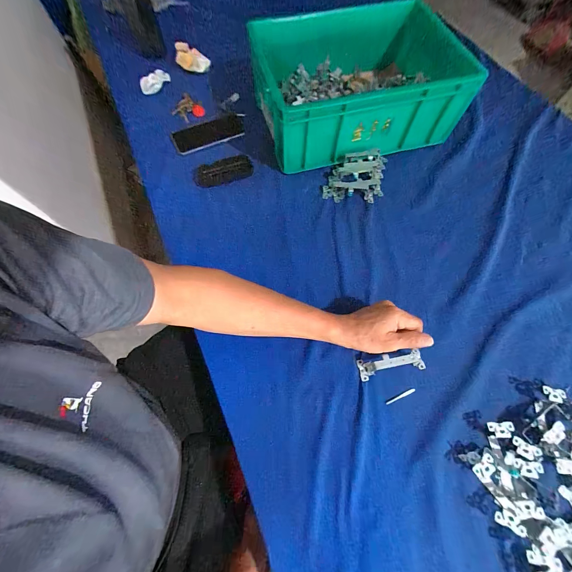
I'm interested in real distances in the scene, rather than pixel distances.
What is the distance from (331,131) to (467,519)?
0.657 m

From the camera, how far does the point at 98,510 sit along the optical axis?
21.2cm

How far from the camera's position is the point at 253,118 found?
65.0cm

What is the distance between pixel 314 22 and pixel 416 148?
1.268 feet

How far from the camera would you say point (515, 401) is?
41.2cm

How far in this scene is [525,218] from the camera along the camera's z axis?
55.8 cm

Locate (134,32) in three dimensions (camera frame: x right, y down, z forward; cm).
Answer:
(-38.4, -64.4, 68.5)

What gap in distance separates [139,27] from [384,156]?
69.4cm

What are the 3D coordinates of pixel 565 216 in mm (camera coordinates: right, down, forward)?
(573, -143, 553)

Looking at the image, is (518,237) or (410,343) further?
(518,237)

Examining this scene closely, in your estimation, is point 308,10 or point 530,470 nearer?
point 530,470

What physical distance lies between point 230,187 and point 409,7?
0.593m

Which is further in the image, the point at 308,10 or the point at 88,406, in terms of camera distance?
the point at 308,10

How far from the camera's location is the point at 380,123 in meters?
0.533

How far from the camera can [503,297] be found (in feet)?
1.565

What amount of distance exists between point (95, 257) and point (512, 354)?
589mm

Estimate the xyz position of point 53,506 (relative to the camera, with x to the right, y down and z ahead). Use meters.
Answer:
(-0.149, 0.141, 0.173)

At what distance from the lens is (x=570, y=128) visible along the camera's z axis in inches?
25.47

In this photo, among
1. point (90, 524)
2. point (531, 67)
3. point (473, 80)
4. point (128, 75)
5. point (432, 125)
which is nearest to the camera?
point (90, 524)

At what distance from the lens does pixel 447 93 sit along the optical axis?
0.503 metres

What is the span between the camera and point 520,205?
0.569 metres

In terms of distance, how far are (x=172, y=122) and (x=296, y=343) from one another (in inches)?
25.33

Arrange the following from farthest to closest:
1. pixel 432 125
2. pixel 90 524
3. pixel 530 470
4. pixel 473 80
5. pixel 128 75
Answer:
pixel 128 75 > pixel 432 125 > pixel 473 80 > pixel 530 470 > pixel 90 524
